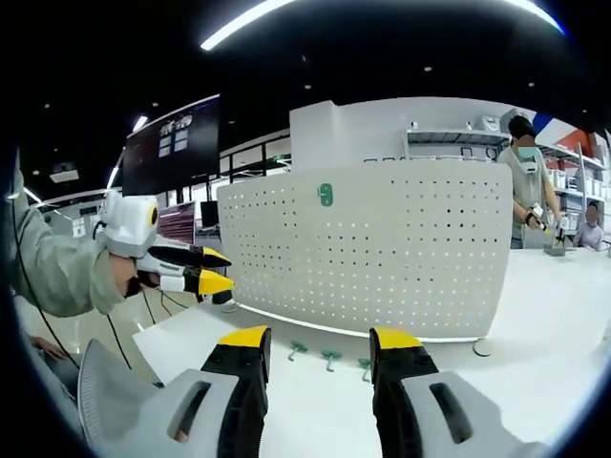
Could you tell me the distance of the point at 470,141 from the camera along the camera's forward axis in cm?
189.3

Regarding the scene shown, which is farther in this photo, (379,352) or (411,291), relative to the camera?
(411,291)

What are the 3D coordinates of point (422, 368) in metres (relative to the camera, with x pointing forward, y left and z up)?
(0.056, -0.039, -0.050)

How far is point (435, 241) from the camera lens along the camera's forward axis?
12.44 inches

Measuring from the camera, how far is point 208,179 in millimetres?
626

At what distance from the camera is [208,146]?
0.604m

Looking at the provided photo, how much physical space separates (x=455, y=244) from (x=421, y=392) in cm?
33.7

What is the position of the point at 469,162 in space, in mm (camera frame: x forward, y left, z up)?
(261, -264, 126)

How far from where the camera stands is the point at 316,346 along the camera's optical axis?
391 millimetres

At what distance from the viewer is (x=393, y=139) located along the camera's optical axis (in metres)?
2.476

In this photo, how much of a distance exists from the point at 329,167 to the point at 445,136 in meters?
2.426

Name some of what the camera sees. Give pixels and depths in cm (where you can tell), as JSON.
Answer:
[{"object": "white perforated board", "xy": [381, 249], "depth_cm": 36.2}, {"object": "desk", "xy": [536, 316]}]

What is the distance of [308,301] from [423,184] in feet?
1.141

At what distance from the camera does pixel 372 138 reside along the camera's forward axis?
259.8 cm

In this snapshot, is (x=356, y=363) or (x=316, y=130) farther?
(x=316, y=130)

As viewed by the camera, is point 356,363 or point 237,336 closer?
point 237,336

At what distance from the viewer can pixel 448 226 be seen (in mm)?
303

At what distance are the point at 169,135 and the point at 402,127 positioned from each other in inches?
109.39
